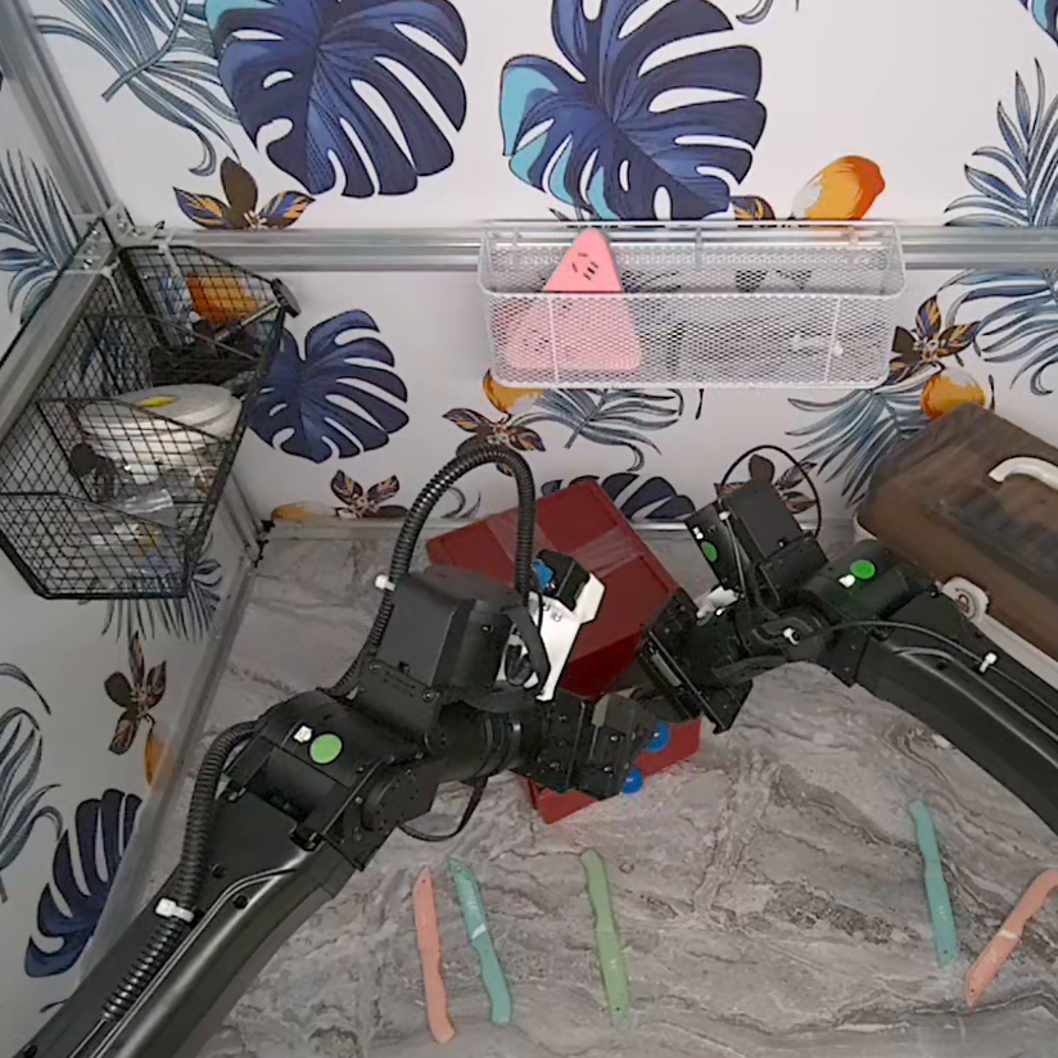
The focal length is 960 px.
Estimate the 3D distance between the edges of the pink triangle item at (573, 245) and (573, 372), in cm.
11.7
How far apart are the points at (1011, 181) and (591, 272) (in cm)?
41.3
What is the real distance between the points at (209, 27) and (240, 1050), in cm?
87.9
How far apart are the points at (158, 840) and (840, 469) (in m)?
0.892
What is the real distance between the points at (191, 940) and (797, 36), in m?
0.823
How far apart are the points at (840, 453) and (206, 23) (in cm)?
78.0
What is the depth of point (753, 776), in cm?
101.4
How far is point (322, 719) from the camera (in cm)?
48.2
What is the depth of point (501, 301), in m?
0.950
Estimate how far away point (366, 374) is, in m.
1.103
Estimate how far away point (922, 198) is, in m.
0.936
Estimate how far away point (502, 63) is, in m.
0.838
